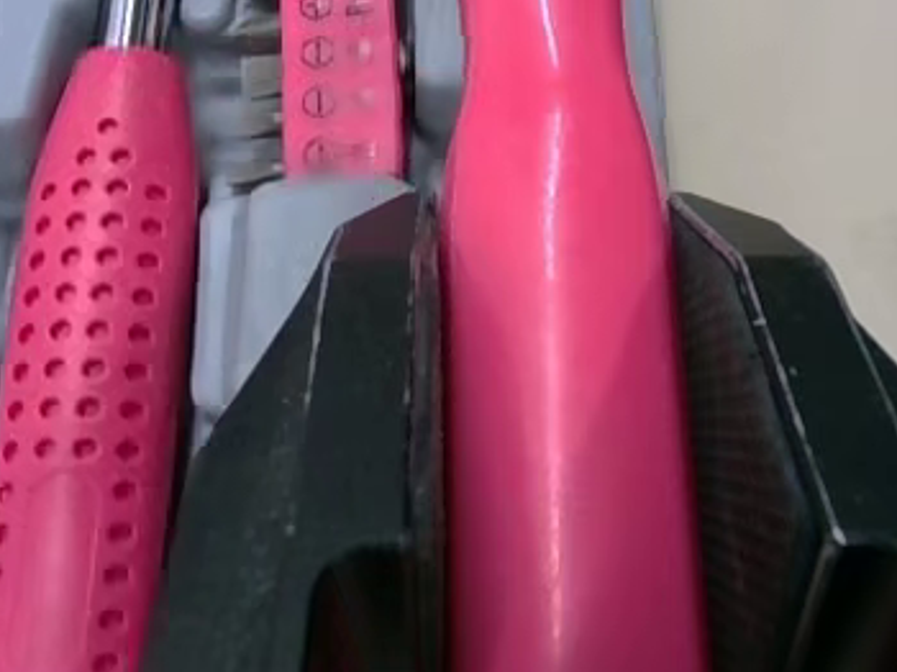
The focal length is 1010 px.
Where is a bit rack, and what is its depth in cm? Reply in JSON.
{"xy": [324, 60], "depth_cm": 13.1}
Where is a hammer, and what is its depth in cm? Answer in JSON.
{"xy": [111, 347], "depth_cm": 11.2}
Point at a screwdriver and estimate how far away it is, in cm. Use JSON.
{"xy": [559, 393], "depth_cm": 7.7}
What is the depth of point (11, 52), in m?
0.133
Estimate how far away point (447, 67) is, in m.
0.136
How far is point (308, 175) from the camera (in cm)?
12.5
